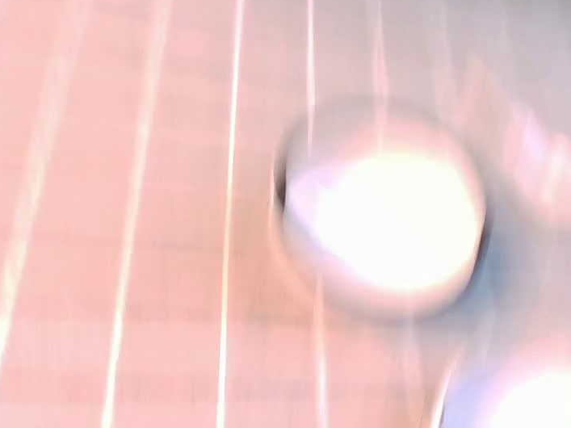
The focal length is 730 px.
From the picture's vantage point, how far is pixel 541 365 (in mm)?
372

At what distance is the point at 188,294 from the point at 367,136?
0.122 m

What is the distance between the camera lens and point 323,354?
348 mm

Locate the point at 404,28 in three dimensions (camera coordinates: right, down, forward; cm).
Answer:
(7.7, -12.1, 47.1)

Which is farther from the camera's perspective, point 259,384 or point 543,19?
point 543,19

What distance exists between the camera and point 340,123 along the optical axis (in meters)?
0.371

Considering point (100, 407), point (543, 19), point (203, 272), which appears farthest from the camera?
point (543, 19)

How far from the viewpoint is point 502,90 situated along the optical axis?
0.465m

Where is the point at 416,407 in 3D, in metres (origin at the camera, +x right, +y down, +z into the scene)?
(0.063, 0.093, 0.346)

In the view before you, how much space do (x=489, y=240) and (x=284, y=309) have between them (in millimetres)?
129

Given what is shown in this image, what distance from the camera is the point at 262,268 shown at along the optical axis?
0.361 metres

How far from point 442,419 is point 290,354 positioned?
81 mm

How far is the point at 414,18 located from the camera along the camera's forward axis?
0.479m

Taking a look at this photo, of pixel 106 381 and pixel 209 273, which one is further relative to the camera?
pixel 209 273

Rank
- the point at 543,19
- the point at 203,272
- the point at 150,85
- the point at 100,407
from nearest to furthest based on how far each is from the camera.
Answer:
the point at 100,407 < the point at 203,272 < the point at 150,85 < the point at 543,19

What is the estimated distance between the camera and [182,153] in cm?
38.3

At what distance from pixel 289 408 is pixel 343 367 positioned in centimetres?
3.3

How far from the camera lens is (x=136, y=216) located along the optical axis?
36.0 cm

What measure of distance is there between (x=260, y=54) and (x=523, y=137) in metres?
0.171

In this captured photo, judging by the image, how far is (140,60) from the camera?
0.406 m

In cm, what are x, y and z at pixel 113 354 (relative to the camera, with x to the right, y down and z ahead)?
(-7.4, 6.1, 32.6)

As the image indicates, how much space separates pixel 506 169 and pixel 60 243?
254 millimetres

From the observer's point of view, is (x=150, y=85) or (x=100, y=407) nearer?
(x=100, y=407)
